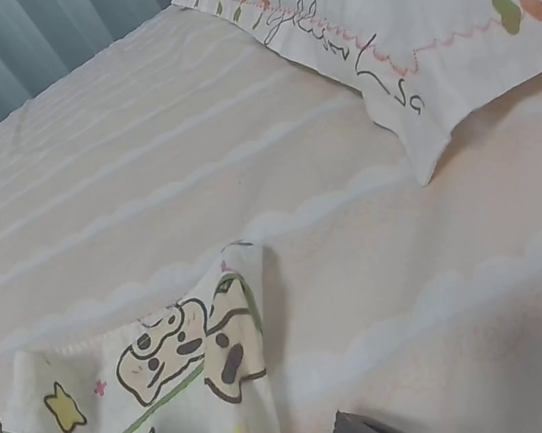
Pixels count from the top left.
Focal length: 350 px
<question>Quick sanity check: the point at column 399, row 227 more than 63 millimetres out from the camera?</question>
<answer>yep</answer>
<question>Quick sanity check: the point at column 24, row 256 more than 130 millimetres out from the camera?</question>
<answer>yep</answer>
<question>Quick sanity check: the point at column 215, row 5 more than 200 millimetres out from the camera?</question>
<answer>yep</answer>
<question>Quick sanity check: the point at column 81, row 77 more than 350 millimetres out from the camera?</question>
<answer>yep</answer>
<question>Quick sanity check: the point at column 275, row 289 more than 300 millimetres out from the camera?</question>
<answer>nope</answer>
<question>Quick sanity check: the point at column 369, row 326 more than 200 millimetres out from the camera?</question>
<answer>nope</answer>
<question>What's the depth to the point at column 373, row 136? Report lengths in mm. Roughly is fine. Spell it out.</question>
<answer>one hundred ninety-nine millimetres</answer>
